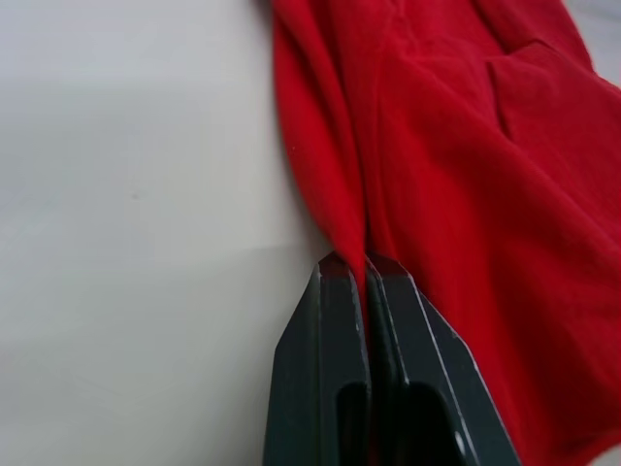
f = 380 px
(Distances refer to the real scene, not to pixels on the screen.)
Query: Quick check: how far is the spot at x=455, y=135 from the spot at x=246, y=285? No need to be exact.
Result: About 3 in
Query: In this picture, how far from the camera is the spot at x=487, y=195? No need to be exact.
Result: About 4 in
Query: I want to know how far the spot at x=515, y=122 is from the camera. No need to be exact.
Result: About 6 in
Query: The spot at x=384, y=208 and the spot at x=246, y=95: which is further from the camera?
Result: The spot at x=246, y=95
Query: How far is the spot at x=384, y=208 from the spot at x=515, y=122? No need to be exact.
Result: About 3 in
Query: Distance of the spot at x=246, y=285 from the lens? No need to be exact.
Result: About 4 in
Query: Check: the spot at x=455, y=135 nearer than 7 in to camera? (yes/no)
Result: Yes
